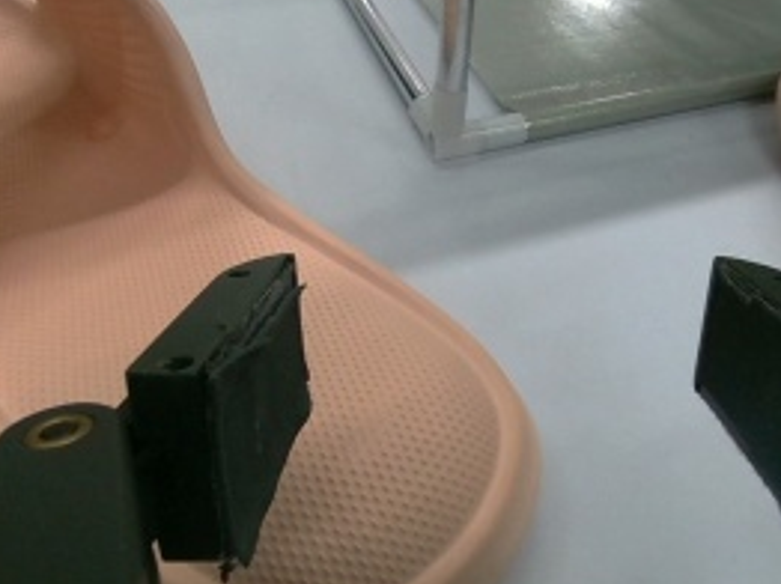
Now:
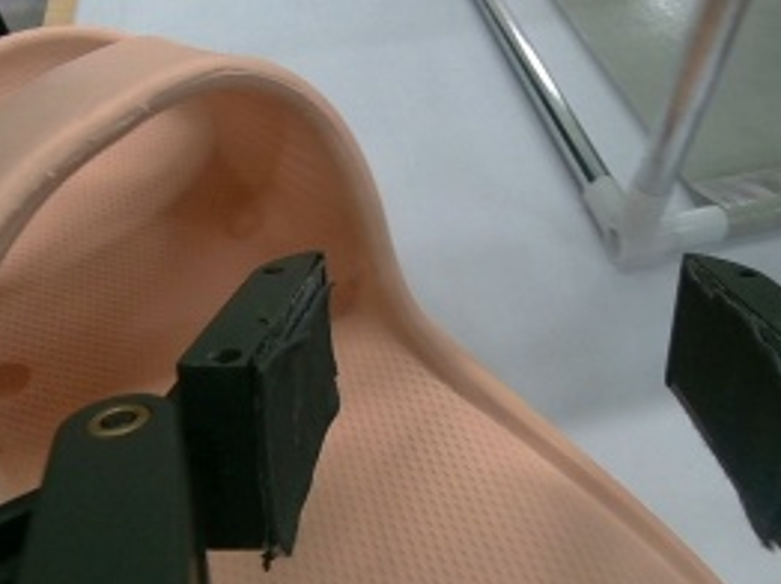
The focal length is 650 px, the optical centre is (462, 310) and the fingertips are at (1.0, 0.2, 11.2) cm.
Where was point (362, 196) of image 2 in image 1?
[188, 78]
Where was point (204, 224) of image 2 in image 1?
[66, 132]
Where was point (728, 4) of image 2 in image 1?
out of view
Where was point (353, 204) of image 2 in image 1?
[180, 87]
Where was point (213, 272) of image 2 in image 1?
[77, 167]
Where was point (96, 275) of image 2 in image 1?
out of view
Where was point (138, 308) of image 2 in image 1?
[5, 195]
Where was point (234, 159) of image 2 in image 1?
[91, 79]
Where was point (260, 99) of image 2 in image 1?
out of view
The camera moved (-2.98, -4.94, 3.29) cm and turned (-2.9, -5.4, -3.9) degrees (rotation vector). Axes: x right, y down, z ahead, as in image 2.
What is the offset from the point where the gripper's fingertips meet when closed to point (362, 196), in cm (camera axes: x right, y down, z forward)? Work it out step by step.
In image 1: (188, 78)
Lens distortion: small
With the camera's turn undone = (188, 78) rotated by (2.9, 5.4, 3.9) degrees = (270, 33)
Disparity in y = 33 - 196 = -163 px
Pixels from centre = 33 - 310 = -277 px
Depth = (focal length × move down - pixels from centre × move ahead) / disparity = (650 × (-4.94) - (-277) × 3.29) / (-163) = (-3211 - (-911.33)) / (-163) = -2299.67 / (-163) = 14.1 cm
Right of the camera = (x - centre x) × depth / focal length = (362 - 462) × 14.1 / 650 = -2.2 cm
Down from the camera = (y - centre y) × depth / focal length = (196 - 310) × 14.1 / 650 = -2.5 cm
Offset = (right, down, depth) - fingertips = (-2.2, -2.5, 14.1) - (1.0, 0.2, 11.2) = (-3.2, -2.7, 2.9) cm
If I closed now, would that point be between the fingertips? no
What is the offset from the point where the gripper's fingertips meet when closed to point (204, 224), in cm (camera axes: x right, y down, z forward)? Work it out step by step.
In image 1: (66, 132)
Lens distortion: small
With the camera's turn undone = (66, 132) rotated by (2.9, 5.4, 3.9) degrees = (154, 82)
Disparity in y = 82 - 224 = -142 px
Pixels from centre = 82 - 310 = -228 px
Depth = (focal length × move down - pixels from centre × move ahead) / disparity = (650 × (-4.94) - (-228) × 3.29) / (-142) = (-3211 - (-750.12)) / (-142) = -2460.88 / (-142) = 17.3 cm
Right of the camera = (x - centre x) × depth / focal length = (204 - 462) × 17.3 / 650 = -6.9 cm
Down from the camera = (y - centre y) × depth / focal length = (224 - 310) × 17.3 / 650 = -2.3 cm
Offset = (right, down, depth) - fingertips = (-6.9, -2.3, 17.3) - (1.0, 0.2, 11.2) = (-7.9, -2.5, 6.1) cm
If I closed now, would that point be between the fingertips? no
